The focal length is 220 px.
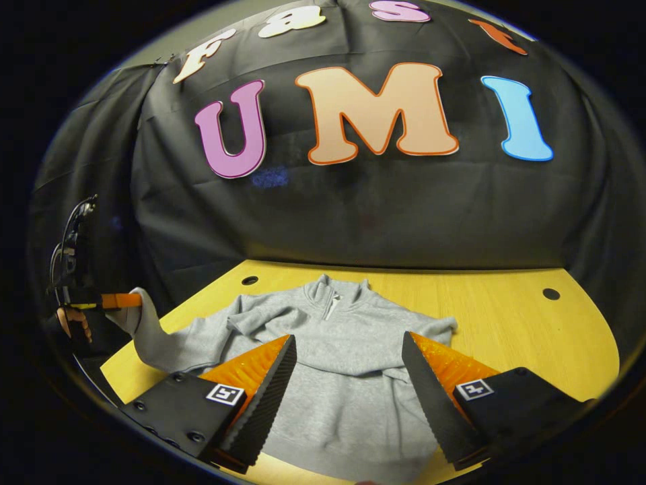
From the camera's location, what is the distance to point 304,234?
24.61 inches

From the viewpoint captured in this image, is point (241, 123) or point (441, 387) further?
point (241, 123)

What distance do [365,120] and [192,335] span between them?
68.8 centimetres

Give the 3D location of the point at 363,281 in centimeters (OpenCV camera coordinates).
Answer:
(9.7, 10.8, 50.3)

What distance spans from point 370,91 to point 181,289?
1.02 metres

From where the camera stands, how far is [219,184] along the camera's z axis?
0.61 metres

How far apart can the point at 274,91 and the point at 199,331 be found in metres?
0.71

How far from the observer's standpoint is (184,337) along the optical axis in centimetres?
37.1

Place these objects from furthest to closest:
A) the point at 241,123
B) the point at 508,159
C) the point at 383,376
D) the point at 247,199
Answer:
1. the point at 247,199
2. the point at 241,123
3. the point at 508,159
4. the point at 383,376

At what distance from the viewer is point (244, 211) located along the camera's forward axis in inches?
25.53

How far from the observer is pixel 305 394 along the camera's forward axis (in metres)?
0.23

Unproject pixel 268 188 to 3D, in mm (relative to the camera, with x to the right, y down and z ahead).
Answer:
(-159, -174, 591)

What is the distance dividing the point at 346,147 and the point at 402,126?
0.14 meters

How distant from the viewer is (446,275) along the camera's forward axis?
482 millimetres

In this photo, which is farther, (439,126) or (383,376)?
(439,126)

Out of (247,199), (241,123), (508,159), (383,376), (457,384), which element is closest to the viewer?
(457,384)

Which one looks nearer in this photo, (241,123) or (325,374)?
(325,374)

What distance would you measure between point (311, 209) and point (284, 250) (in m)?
0.19

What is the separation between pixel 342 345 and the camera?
1.047ft

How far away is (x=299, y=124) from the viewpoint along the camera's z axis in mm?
472

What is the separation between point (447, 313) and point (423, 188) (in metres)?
0.32

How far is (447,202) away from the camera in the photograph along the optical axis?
437 mm

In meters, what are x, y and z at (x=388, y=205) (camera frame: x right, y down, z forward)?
(0.158, -0.102, 0.500)
